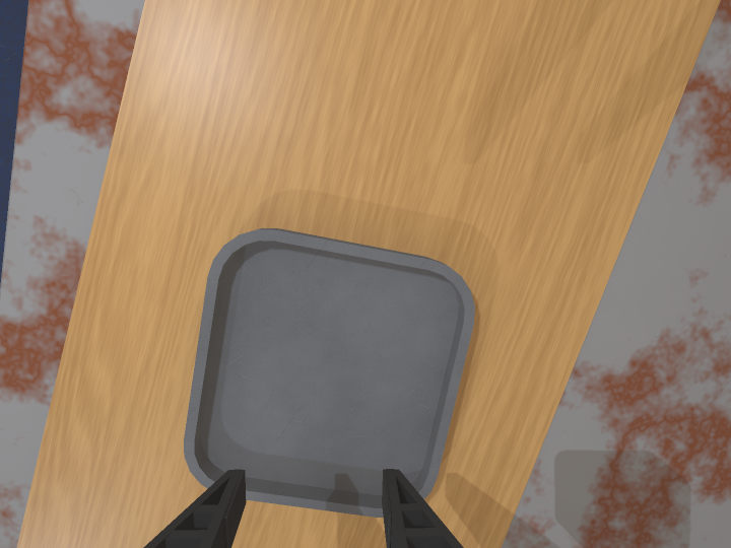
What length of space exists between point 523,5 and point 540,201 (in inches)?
3.70

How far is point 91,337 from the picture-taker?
220 millimetres

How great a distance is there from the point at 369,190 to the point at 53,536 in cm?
25.3

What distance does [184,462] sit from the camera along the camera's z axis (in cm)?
23.4

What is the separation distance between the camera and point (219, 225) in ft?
0.708

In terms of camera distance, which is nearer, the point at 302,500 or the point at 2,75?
the point at 302,500

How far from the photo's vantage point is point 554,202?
0.224 metres

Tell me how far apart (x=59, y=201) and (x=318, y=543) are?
22.7 cm

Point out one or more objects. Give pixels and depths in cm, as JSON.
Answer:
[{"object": "tray", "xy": [325, 369], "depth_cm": 22.7}]

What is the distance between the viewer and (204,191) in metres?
0.213

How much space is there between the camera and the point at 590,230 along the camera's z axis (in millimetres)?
228

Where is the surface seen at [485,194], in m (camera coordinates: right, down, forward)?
(0.061, -0.041, 0.221)

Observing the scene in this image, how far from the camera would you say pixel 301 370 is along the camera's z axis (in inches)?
8.92

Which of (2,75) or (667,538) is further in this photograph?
(2,75)

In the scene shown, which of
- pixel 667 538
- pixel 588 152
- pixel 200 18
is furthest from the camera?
pixel 667 538

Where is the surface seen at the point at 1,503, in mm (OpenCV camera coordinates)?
(-195, 123, 233)

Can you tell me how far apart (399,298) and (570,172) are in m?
0.109

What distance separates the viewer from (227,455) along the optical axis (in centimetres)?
23.1
